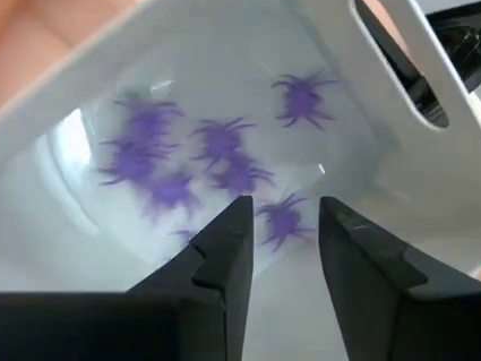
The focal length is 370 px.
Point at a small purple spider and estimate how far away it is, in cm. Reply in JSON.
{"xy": [222, 134], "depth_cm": 18.0}
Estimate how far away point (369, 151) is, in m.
0.189
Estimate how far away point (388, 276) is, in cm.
6.4
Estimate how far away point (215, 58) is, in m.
0.173
